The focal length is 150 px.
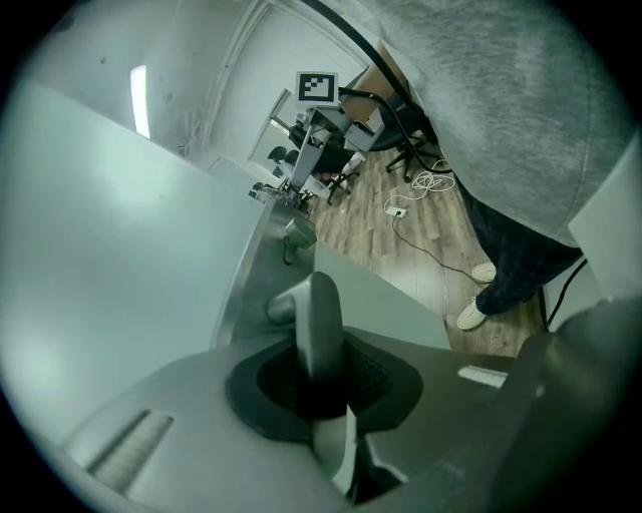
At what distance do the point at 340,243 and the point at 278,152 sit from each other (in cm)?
132.3

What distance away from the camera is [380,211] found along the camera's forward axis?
4.602 feet

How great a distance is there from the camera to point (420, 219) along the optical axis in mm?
1034

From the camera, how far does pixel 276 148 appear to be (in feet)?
5.03

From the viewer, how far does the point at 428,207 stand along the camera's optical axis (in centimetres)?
101.2

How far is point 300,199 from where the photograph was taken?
295.2cm

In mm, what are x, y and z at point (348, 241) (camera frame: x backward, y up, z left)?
(-1587, 113, -288)

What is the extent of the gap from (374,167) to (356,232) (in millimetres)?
1010

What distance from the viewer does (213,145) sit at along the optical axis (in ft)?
8.90

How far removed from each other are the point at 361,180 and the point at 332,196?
578 mm

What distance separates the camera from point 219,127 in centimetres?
239.6

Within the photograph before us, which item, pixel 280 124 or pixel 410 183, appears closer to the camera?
pixel 410 183

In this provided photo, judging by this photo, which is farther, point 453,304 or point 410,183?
point 410,183

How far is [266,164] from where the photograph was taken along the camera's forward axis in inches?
126.73

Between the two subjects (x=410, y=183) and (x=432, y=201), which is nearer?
(x=432, y=201)

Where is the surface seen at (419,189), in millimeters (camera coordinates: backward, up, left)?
(-1131, 552, -863)

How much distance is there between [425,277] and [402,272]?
0.17 meters
